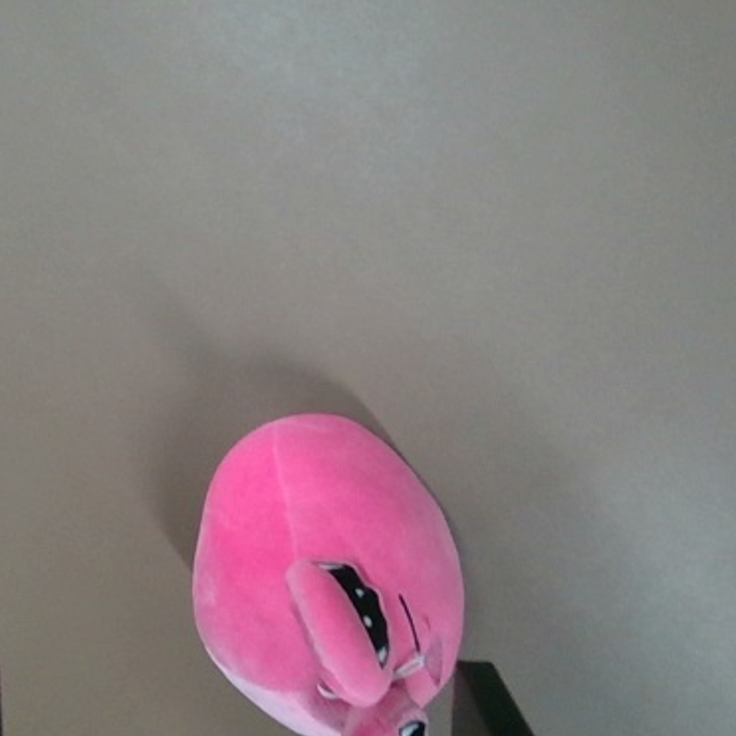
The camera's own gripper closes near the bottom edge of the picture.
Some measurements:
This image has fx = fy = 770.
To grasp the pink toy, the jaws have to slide right.
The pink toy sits 13in from the camera.
